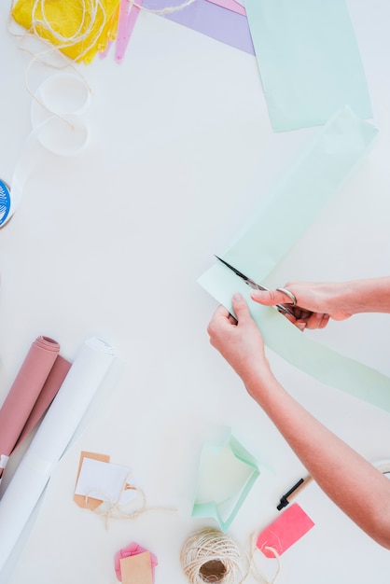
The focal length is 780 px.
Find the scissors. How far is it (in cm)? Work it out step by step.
Location: (257, 287)
Edge pixels: (215, 256), (294, 317)
Size in the image = sqrt((294 - 215)^2 + (317 - 256)^2) = 100 px
True size: about 13.9 cm
Distance = focal length * true size / size in the image = 780 * 13.9 / 100 = 108.4 cm
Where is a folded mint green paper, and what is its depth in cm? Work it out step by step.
Location: (224, 481)
Edge pixels: (214, 519), (235, 438)
Size in the image = sqrt((235 - 214)^2 + (519 - 438)^2) = 84 px
True size: about 12.5 cm
Distance = focal length * true size / size in the image = 780 * 12.5 / 84 = 116.1 cm
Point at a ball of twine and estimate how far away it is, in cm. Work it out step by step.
Location: (211, 558)
Edge pixels: (182, 548), (242, 569)
Size in the image = sqrt((242 - 182)^2 + (569 - 548)^2) = 64 px
True size: about 9.3 cm
Distance = focal length * true size / size in the image = 780 * 9.3 / 64 = 113.3 cm
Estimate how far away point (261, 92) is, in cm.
113.9
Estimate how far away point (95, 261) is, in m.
1.159
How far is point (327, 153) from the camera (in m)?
1.103
